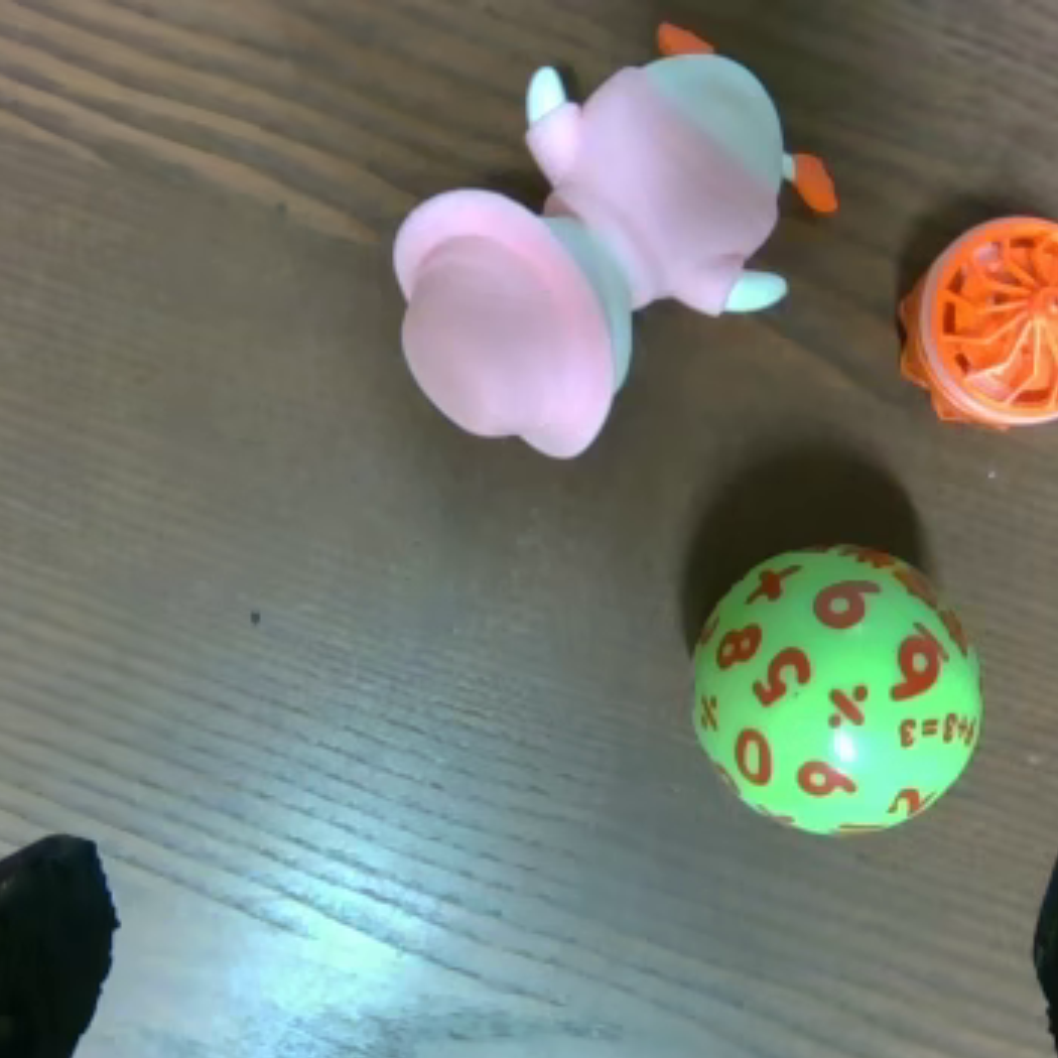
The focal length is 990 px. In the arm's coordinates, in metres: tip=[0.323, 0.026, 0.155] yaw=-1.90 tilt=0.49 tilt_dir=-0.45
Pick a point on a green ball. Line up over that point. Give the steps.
Green ball: pixel (835, 660)
Where the gripper would land: (510, 689)
Offset right in the image ≈ 0.065 m
Offset up in the image ≈ 0.014 m
Image right, in the arm's axes = (cos(yaw), sin(yaw)) = (cos(-1.90), sin(-1.90)) = (-0.323, -0.946)
Image up, in the arm's axes = (-sin(yaw), cos(yaw)) = (0.946, -0.323)
Move = offset right * image right + offset up * image up = 0.065 * (-0.323, -0.946) + 0.014 * (0.946, -0.323) = (-0.008, -0.066) m
Target = tip + move = (0.323, 0.026) + (-0.008, -0.066) = (0.315, -0.040) m
Length of the move = sqrt((-0.008)^2 + (-0.066)^2) = 0.066 m
Already lined up (within 0.02 m)? 0.066 >= 0.02, so no
